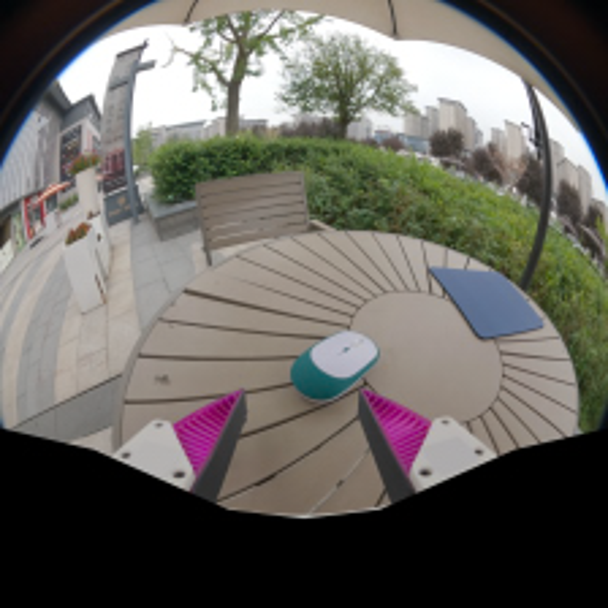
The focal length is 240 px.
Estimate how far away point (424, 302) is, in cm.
34.7
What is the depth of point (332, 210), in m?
2.199
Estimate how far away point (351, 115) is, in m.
4.447
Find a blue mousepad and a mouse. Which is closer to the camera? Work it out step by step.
Blue mousepad: pixel (489, 302), depth ≈ 34.4 cm
Mouse: pixel (321, 375), depth ≈ 21.0 cm
Compare the depths: 21.0 < 34.4
Answer: mouse
